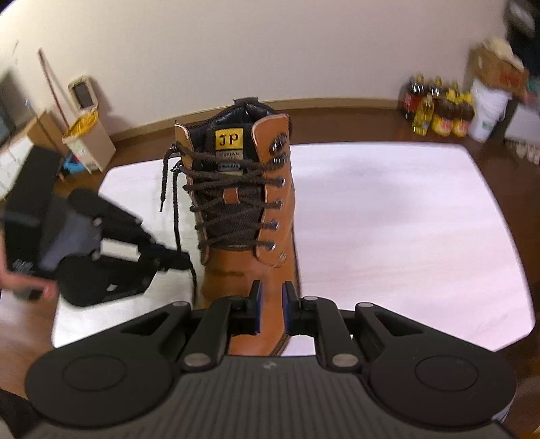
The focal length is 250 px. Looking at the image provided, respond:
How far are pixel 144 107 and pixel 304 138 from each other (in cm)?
121.1

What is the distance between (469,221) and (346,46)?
4.734 feet

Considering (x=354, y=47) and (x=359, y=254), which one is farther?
(x=354, y=47)

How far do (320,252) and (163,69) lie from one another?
1.685 m

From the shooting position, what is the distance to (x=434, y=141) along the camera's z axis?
141.6 cm

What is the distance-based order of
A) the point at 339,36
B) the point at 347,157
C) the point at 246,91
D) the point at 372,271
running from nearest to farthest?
the point at 372,271 → the point at 347,157 → the point at 339,36 → the point at 246,91

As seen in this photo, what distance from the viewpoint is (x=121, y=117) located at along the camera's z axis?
1.569 m

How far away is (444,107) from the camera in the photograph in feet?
4.173

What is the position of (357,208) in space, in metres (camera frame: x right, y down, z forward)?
(0.123, -0.035, 0.349)

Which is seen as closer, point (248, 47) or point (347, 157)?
point (347, 157)

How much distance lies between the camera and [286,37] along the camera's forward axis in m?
1.177

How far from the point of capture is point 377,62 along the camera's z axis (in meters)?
1.266

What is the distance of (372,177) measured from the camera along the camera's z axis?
0.375 meters

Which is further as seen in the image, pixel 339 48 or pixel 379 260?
pixel 339 48

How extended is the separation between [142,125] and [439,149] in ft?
6.511

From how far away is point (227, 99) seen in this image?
156.3 centimetres

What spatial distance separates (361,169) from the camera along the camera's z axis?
384 millimetres

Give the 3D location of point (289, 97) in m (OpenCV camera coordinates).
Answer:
(0.115, -0.938, 1.562)

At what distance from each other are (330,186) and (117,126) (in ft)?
6.615

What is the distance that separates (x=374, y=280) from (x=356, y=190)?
14.2 centimetres

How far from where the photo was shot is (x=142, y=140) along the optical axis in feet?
5.558

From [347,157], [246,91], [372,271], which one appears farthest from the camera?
[246,91]

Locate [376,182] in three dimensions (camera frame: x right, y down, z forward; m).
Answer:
(0.164, -0.081, 0.370)
